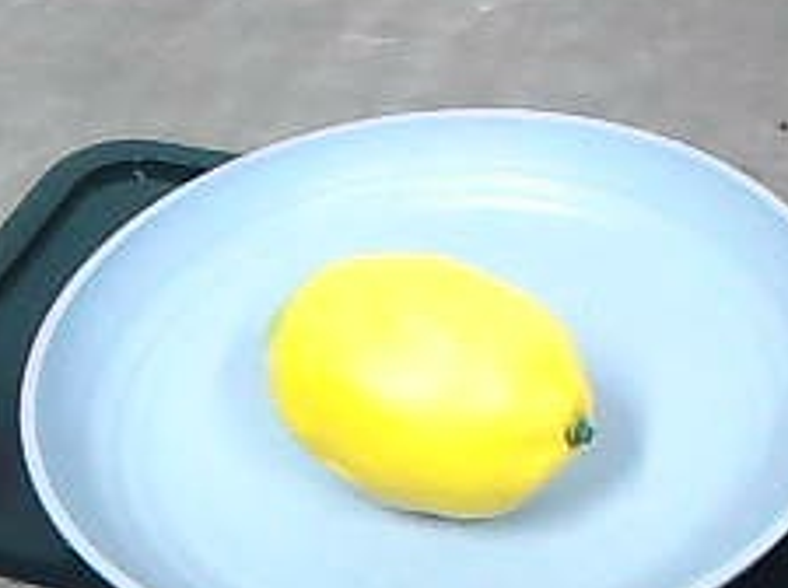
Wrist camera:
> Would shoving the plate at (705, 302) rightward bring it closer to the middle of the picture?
no
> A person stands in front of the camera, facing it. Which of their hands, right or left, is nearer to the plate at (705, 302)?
left
